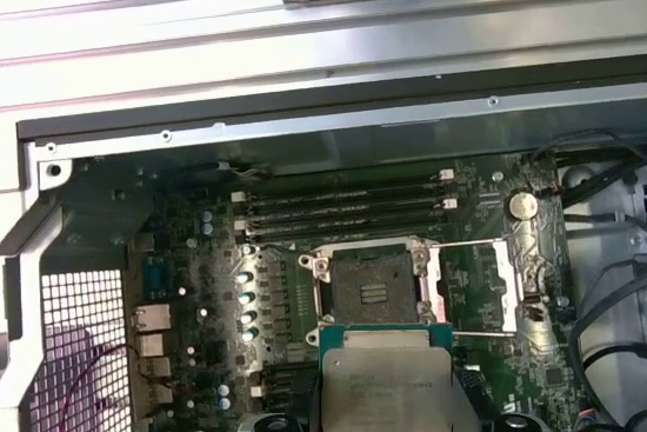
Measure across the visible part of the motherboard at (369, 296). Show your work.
Actual size ≈ 30.4 cm
Endpoints: (142, 296), (569, 296)
Size in the image = 569 - 142 = 427 px
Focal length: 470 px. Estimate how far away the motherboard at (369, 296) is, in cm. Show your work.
Depth = focal length × actual size / size in the image = 470 × 30.4 / 427 = 33.5 cm
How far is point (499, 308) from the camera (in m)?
0.333
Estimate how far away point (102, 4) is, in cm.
38.1
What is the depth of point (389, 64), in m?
0.370
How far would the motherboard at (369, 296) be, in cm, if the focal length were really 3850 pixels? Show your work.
Depth = focal length × actual size / size in the image = 3850 × 30.4 / 427 = 274.1 cm
